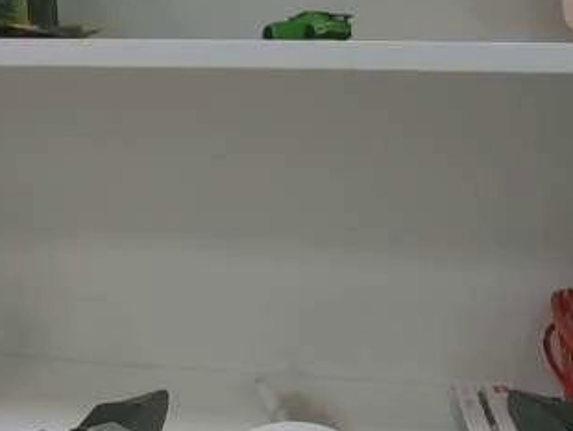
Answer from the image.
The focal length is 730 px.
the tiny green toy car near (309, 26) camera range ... 56.8 cm
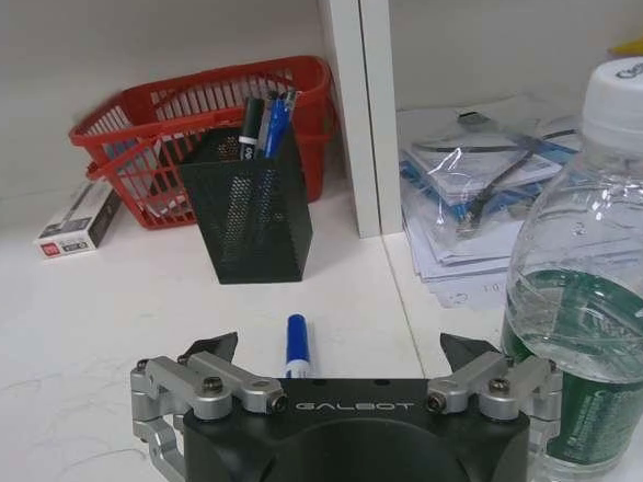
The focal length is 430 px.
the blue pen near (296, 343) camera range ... 27.7 cm
